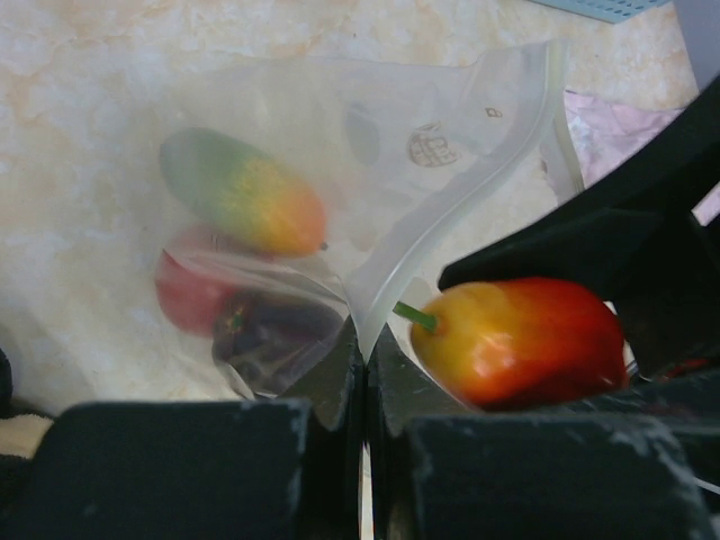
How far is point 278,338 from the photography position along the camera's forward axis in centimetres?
24.6

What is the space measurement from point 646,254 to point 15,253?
14.71 inches

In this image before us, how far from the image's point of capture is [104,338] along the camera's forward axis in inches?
12.65

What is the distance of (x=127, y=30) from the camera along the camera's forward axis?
327 millimetres

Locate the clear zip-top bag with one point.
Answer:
(371,147)

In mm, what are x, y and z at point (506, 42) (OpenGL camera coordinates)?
(151, 245, -466)

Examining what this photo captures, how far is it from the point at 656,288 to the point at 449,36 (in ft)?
1.213

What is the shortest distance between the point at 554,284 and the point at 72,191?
32.7cm

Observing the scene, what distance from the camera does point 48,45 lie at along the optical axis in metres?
0.308

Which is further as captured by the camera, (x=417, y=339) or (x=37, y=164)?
(x=37, y=164)

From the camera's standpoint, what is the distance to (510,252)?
0.517 ft

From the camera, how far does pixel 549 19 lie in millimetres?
490

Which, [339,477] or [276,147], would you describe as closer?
[339,477]

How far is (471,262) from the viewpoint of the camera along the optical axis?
0.541 feet

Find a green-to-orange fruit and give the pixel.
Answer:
(242, 203)

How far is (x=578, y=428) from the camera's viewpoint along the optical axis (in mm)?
33

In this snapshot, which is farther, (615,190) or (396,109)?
(396,109)

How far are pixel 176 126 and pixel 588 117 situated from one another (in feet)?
1.425

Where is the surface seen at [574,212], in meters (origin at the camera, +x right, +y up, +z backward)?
(0.073, 0.021, -0.154)

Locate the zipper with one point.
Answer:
[460, 204]
